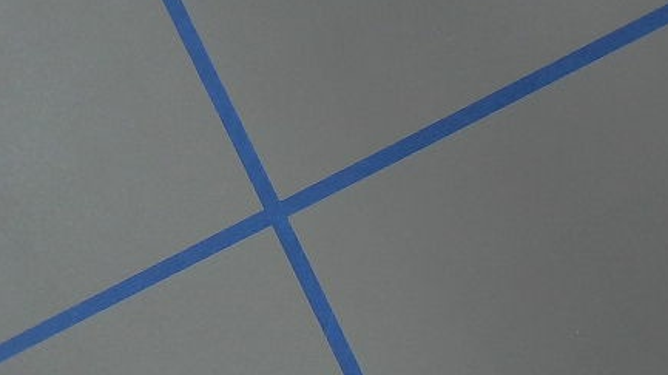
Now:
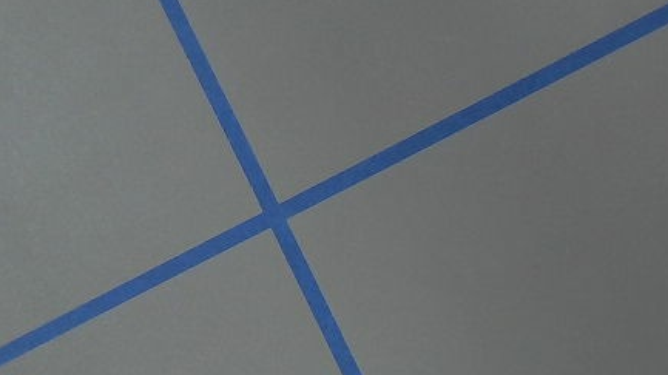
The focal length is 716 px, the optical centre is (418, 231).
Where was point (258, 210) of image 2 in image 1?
[259, 208]
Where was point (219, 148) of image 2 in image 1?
[220, 146]
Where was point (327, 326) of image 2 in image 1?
[328, 324]
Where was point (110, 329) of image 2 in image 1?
[110, 326]
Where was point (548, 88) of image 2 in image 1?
[550, 87]
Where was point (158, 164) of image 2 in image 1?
[158, 161]
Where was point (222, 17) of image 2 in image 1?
[224, 14]
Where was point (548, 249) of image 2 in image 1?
[549, 247]
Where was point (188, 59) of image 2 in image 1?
[190, 56]
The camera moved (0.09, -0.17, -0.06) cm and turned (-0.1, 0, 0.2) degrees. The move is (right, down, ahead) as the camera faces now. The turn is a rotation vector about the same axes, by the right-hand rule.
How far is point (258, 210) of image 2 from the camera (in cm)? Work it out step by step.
Same point in image 1: (259, 208)
Lens distortion: small
Without the rotation = (259, 208) rotated by (0.1, 0, -0.2) degrees = (259, 207)
Parallax in y = 207 − 210 = -3 px, too small to triangulate
Depth ≈ 41.9 cm
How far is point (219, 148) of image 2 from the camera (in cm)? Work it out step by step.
Same point in image 1: (220, 146)
Lens distortion: small
Without the rotation = (220, 146) rotated by (0.1, 0, -0.2) degrees = (220, 145)
Parallax in y = 145 − 148 = -3 px, too small to triangulate
Depth ≈ 42.0 cm
